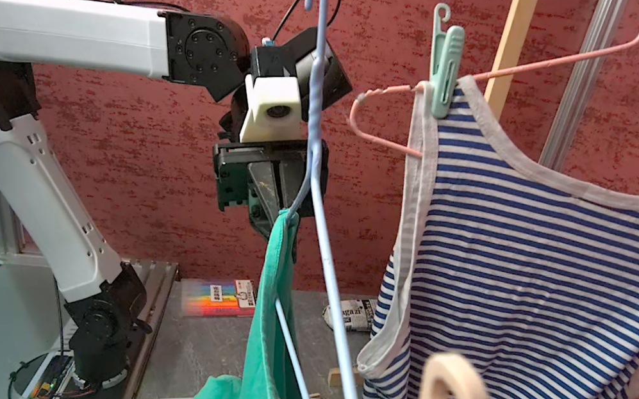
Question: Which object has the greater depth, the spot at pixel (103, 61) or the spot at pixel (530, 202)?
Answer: The spot at pixel (103, 61).

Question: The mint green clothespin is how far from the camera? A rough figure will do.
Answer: Approx. 32 cm.

